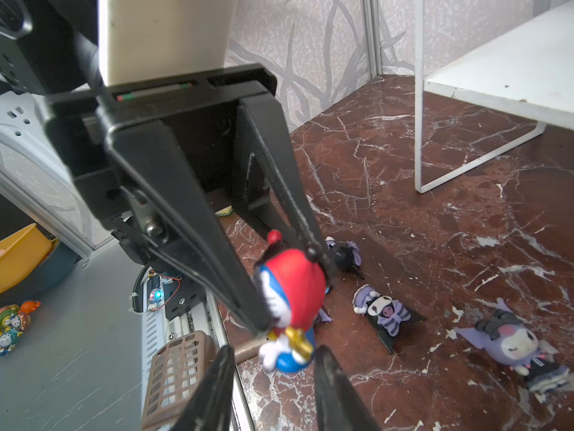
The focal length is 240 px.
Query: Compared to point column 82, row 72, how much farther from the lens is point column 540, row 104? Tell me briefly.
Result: Looks like 5.0 centimetres.
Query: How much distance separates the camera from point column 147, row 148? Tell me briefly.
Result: Roughly 7.9 centimetres from the viewpoint.
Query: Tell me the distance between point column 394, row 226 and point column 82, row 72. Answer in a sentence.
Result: I get 38.1 centimetres.
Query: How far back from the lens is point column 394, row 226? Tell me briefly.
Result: Around 37.2 centimetres.
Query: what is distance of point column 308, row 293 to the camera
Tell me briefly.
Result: About 8.7 centimetres.
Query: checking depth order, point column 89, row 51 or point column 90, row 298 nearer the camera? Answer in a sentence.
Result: The closer one is point column 89, row 51.
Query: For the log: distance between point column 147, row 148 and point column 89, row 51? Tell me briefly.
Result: Estimated: 11.0 centimetres.
